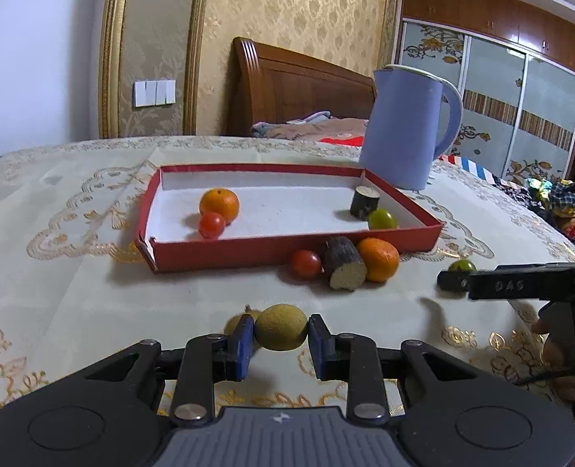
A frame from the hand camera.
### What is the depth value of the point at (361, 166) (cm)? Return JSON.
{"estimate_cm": 59.4}

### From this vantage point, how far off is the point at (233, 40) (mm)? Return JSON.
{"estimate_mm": 1164}

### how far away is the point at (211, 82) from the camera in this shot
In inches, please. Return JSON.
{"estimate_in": 45.8}

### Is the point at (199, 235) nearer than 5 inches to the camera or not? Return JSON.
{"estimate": false}

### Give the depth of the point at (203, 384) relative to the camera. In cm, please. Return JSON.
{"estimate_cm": 6.9}

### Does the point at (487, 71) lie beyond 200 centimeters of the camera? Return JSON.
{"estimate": true}

